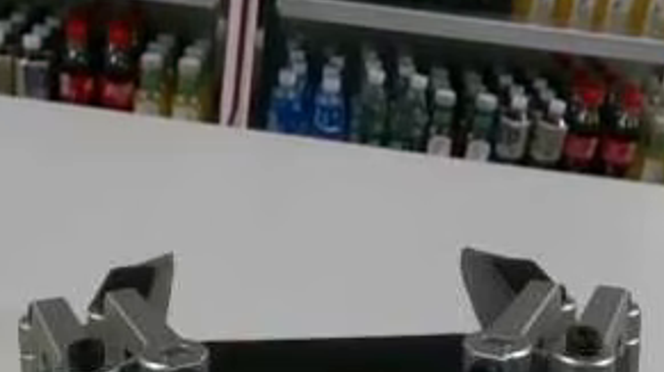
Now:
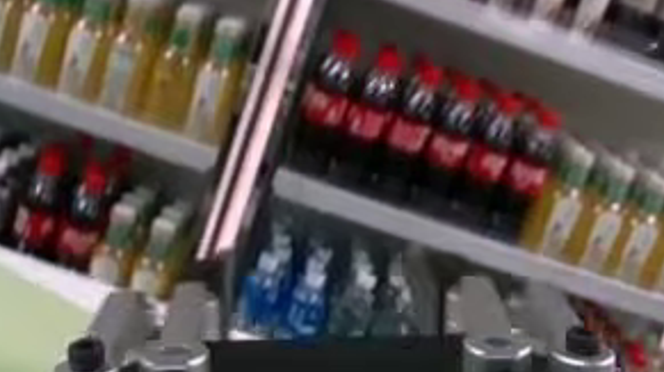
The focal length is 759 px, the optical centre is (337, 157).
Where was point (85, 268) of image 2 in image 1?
[130, 110]
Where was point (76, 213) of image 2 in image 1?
[110, 68]
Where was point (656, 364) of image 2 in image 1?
[655, 101]
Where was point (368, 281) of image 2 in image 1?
[379, 77]
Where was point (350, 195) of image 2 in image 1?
[347, 3]
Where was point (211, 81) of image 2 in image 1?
out of view
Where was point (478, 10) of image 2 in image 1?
out of view
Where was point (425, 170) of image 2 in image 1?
out of view
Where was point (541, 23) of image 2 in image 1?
out of view
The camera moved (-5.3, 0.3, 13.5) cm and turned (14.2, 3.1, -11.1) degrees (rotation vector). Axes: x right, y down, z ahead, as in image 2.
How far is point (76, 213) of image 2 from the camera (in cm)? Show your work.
Match in image 1: (110, 68)
Lens distortion: small
With the camera's turn undone = (110, 68) rotated by (-14.2, -3.1, 11.1) degrees = (69, 209)
Shift in x = 69 - 76 = -7 px, too small to triangulate
Depth by eye ≈ 122.6 cm
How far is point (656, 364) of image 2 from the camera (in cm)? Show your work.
Match in image 1: (655, 101)
Lens distortion: small
With the camera's turn undone = (655, 101) rotated by (-14.2, -3.1, 11.1) degrees = (601, 348)
Shift in x = 601 - 656 = -55 px
Pixels from centre = 601 - 337 = 264 px
Depth = (focal length * move right - pixels from centre * move ahead) / shift = (759 * (-5.3) - 264 * 13.5) / (-55) = (-4022.7 - 3564) / (-55) = -7586.7 / (-55) = 137.9 cm
